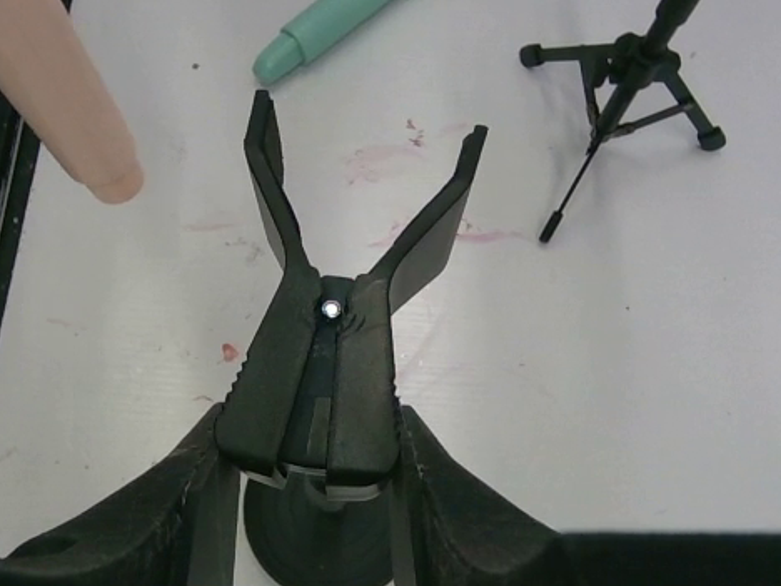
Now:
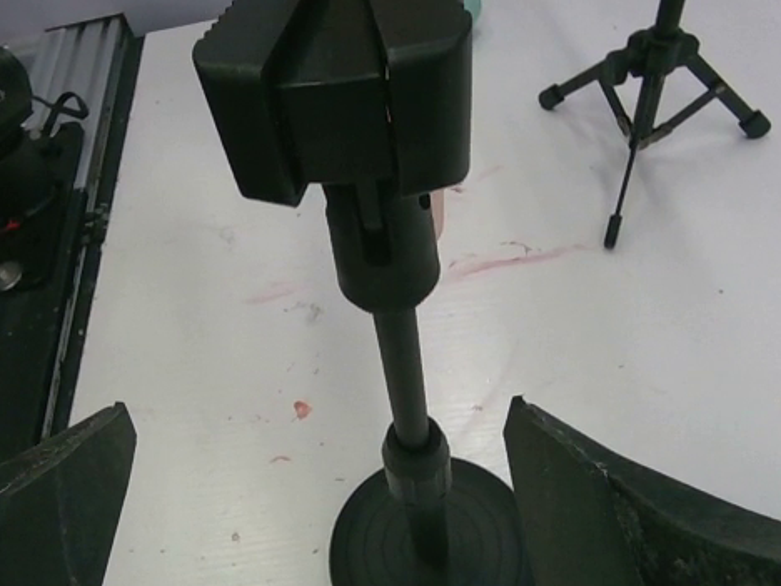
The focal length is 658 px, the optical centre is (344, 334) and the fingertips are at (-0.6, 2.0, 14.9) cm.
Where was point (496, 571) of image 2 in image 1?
[381, 532]
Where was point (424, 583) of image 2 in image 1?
[321, 534]
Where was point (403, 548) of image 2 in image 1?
[308, 500]
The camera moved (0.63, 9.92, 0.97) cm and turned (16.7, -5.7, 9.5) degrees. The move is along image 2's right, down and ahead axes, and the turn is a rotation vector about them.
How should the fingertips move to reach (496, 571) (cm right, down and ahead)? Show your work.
Match in image 1: (381, 532)
Lens distortion: small
Without the rotation = (381, 532) rotated by (-16.7, 5.7, -9.5) degrees = (513, 756)
Shift in y = 756 - 571 = 185 px
Pixels from centre = 756 - 334 = 422 px
Depth = (focal length * move down - pixels from centre * move ahead) / shift = (658 * 9.92 - 422 * 0.97) / 185 = (6527.36 - 409.34) / 185 = 6118.02 / 185 = 33.1 cm
Right of the camera = (x - centre x) * depth / focal length = (496 - 344) * 33.1 / 658 = 7.6 cm
Down from the camera = (y - centre y) * depth / focal length = (571 - 334) * 33.1 / 658 = 11.9 cm
Offset = (right, down, depth) - fingertips = (7.6, 11.9, 33.1) - (-0.6, 2.0, 14.9) = (8.2, 9.9, 18.2) cm
Is that point where the fingertips would close? no
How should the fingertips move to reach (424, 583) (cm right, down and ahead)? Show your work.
Match in image 1: (321, 534)
Lens distortion: small
Without the rotation = (321, 534) rotated by (-16.7, 5.7, -9.5) degrees = (444, 767)
Shift in y = 767 - 583 = 184 px
Pixels from centre = 767 - 334 = 433 px
Depth = (focal length * move down - pixels from centre * move ahead) / shift = (658 * 9.92 - 433 * 0.97) / 184 = (6527.36 - 420.01) / 184 = 6107.35 / 184 = 33.2 cm
Right of the camera = (x - centre x) * depth / focal length = (424 - 344) * 33.2 / 658 = 4.0 cm
Down from the camera = (y - centre y) * depth / focal length = (583 - 334) * 33.2 / 658 = 12.6 cm
Offset = (right, down, depth) - fingertips = (4.0, 12.6, 33.2) - (-0.6, 2.0, 14.9) = (4.6, 10.6, 18.3) cm
Is that point where the fingertips would close? no
